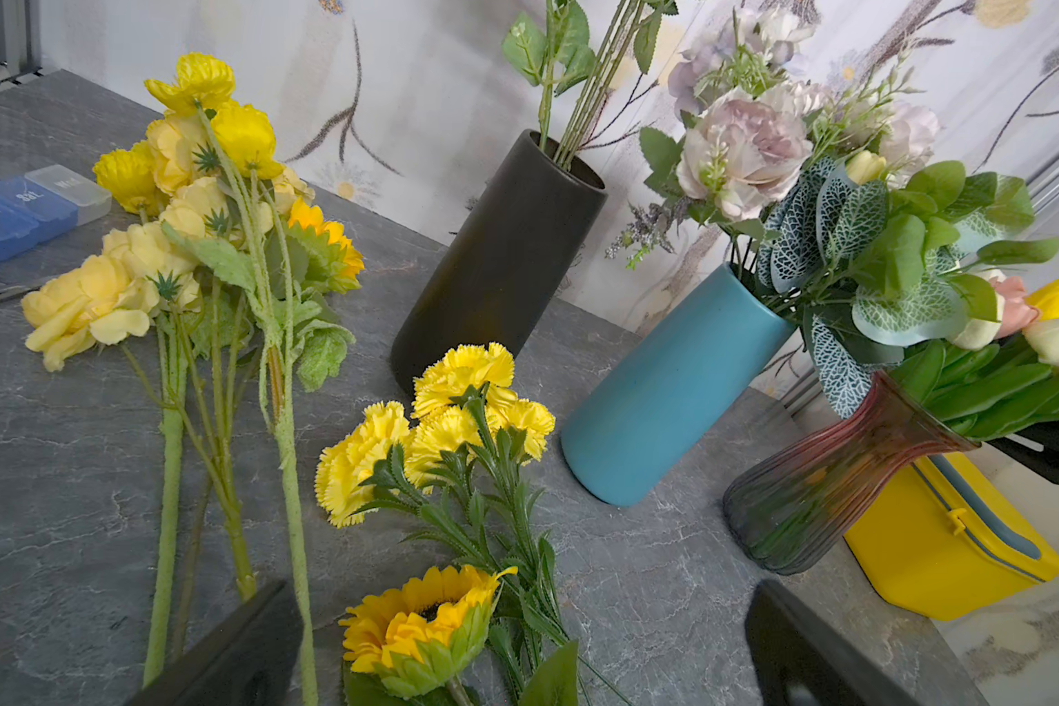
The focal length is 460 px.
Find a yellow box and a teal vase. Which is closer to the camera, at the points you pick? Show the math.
Yellow box: at (950, 550), depth ~ 52.6 cm
Teal vase: at (674, 386), depth ~ 35.6 cm
Depths: 35.6 < 52.6
Answer: teal vase
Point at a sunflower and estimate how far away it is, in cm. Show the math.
Position in the image: (417, 631)
Edge pixels: (414, 578), (457, 673)
Size in the image = sqrt((457 - 414)**2 + (673 - 578)**2) = 104 px
Real size ~ 5.2 cm
Depth = focal length * real size / size in the image = 460 * 5.2 / 104 = 23.0 cm
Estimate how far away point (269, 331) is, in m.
0.274
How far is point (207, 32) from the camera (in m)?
0.453
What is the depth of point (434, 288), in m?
0.346
